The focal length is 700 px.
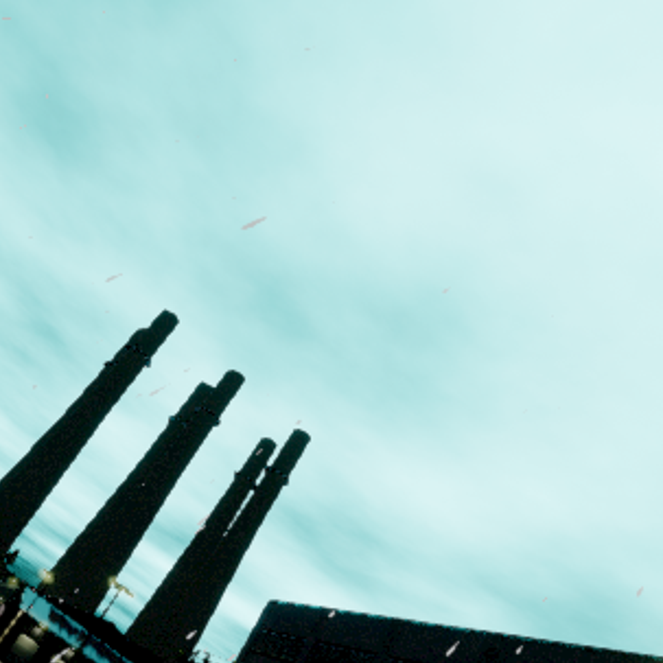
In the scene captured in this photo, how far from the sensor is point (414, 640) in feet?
138

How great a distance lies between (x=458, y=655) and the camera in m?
38.7

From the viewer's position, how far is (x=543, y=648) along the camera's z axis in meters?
35.1

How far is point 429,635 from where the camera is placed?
41.3 metres

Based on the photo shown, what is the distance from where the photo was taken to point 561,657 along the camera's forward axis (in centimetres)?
3409
